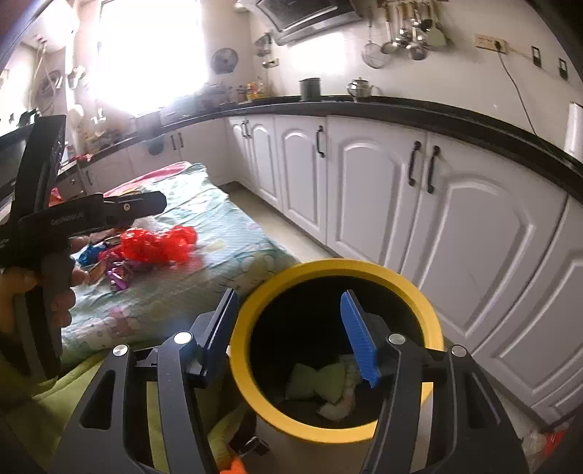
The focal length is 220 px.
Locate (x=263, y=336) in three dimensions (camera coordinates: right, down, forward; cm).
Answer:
(-4.1, 15.0, 32.3)

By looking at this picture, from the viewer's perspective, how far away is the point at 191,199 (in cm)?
48.5

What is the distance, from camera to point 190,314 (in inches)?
10.23

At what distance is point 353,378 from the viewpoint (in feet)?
1.176

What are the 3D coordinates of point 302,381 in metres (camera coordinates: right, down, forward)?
(0.025, 0.282, 0.380)

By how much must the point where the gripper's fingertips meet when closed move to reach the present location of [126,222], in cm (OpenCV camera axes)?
(-12.4, -5.0, 0.6)

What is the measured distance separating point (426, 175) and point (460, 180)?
0.322ft

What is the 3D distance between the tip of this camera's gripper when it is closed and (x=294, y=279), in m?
0.212

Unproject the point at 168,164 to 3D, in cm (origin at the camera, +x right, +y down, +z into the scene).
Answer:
(-95.3, -58.3, 149.6)

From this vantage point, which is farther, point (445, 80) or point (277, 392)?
point (445, 80)

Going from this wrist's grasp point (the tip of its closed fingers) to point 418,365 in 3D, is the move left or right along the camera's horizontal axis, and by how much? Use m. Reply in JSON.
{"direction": "right", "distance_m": 0.044}

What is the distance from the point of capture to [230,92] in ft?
6.071

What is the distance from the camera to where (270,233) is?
1.322 meters

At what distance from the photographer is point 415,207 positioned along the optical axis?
0.557 m

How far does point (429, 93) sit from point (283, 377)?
4.074ft

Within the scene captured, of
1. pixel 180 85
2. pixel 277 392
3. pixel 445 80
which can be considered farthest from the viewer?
pixel 180 85

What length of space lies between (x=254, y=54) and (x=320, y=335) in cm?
252.8

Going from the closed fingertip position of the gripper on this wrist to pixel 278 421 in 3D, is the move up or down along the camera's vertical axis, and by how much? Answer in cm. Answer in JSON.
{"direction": "down", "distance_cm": 14.2}

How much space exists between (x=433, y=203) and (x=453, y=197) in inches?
2.63

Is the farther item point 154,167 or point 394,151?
point 154,167

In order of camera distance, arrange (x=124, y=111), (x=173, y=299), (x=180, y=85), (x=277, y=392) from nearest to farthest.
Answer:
1. (x=173, y=299)
2. (x=277, y=392)
3. (x=124, y=111)
4. (x=180, y=85)

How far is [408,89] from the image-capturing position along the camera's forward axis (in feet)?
2.714

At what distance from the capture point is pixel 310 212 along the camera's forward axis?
3.479 ft

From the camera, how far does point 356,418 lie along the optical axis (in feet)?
0.973

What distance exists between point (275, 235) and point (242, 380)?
1117 millimetres

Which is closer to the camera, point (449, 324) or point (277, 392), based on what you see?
point (277, 392)

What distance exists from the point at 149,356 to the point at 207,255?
0.841 ft
